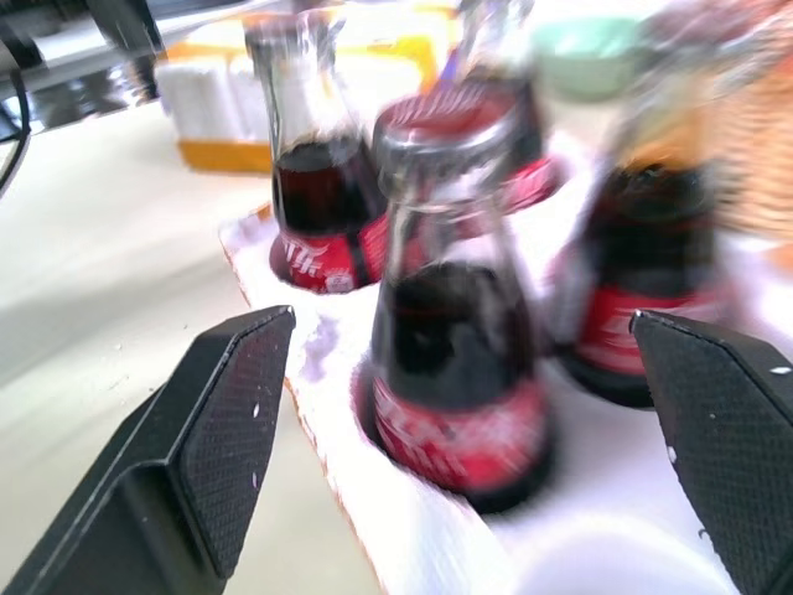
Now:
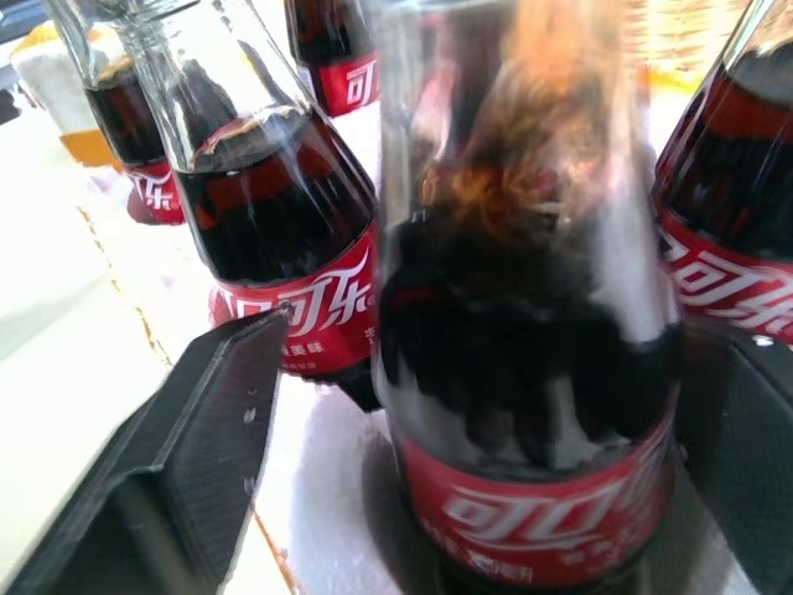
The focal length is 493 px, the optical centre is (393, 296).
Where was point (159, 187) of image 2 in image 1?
[308, 259]
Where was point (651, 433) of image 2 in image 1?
on the gripper
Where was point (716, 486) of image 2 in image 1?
on the gripper
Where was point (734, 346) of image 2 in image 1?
on the gripper
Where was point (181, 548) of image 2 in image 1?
on the gripper
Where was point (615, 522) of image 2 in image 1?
on the gripper
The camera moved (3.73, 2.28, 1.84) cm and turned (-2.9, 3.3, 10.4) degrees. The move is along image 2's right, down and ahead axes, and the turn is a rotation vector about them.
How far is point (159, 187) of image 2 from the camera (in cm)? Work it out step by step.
In image 1: (308, 259)
Lens distortion: small
Corrected for the turn = (308, 259) rotated by (2.9, -3.3, -10.4) degrees = (270, 252)
Parallax in x = 270 - 159 = 111 px
Pixels from centre = 270 - 393 = -123 px
Depth = (focal length * move right - pixels from centre * move ahead) / parallax = (493 * 3.73 - (-123) * 1.84) / 111 = (1838.89 - (-226.32)) / 111 = 2065.21 / 111 = 18.6 cm
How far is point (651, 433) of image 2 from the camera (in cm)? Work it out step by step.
In image 1: it moves with the camera, so can't triangulate
Depth by eye: about 6.6 cm
